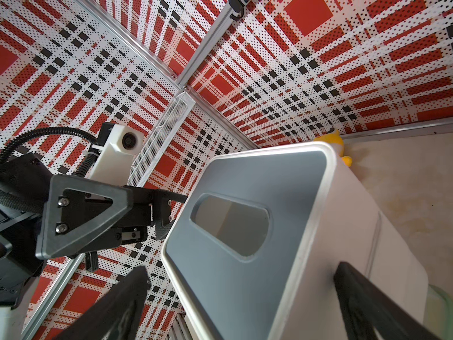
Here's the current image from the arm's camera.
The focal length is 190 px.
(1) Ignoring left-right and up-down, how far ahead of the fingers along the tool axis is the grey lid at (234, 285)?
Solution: 0.7 cm
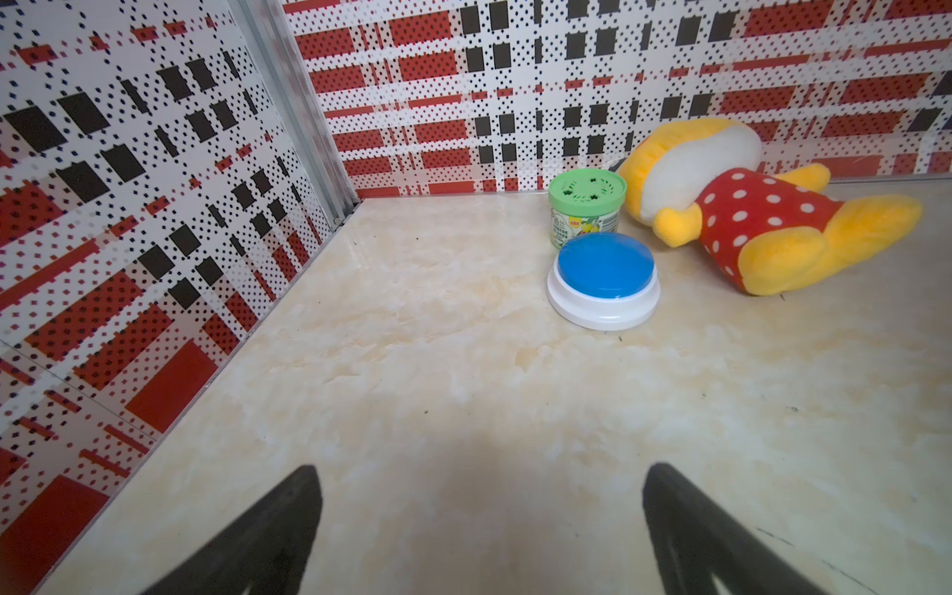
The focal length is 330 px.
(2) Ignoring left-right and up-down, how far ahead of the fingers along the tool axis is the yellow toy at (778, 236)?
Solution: 14.8 cm
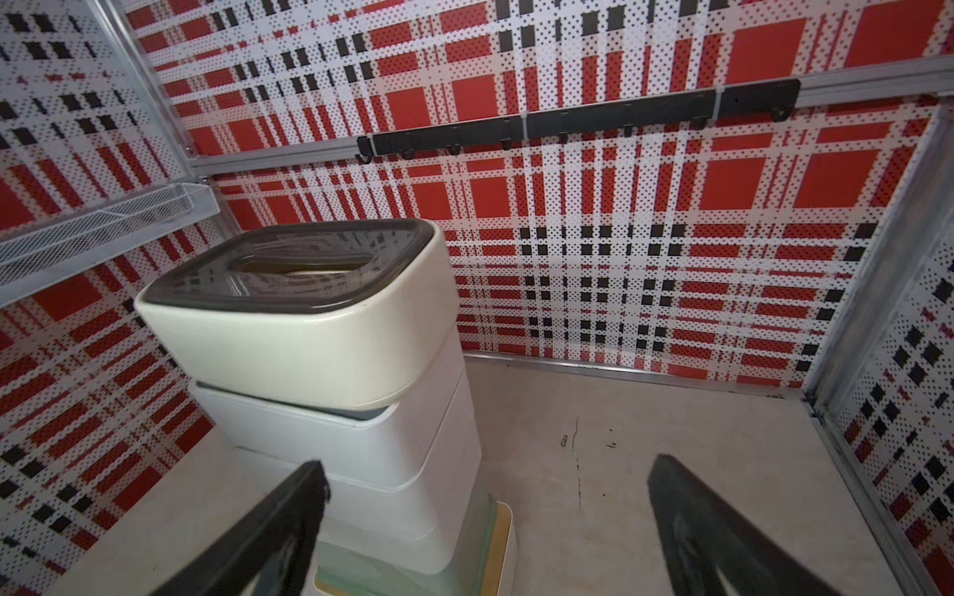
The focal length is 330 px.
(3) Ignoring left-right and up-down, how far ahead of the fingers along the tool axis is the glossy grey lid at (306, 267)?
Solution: 13.2 cm
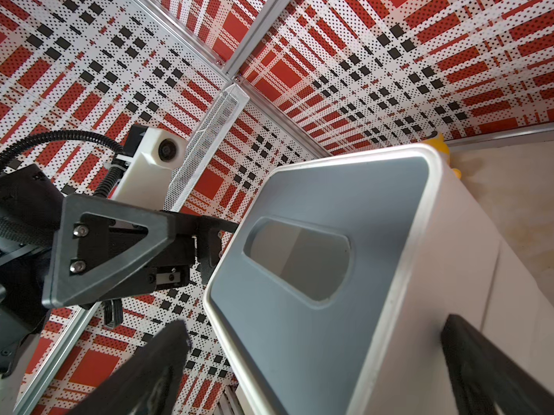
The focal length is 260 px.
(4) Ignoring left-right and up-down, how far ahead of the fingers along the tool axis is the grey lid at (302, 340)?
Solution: 0.9 cm
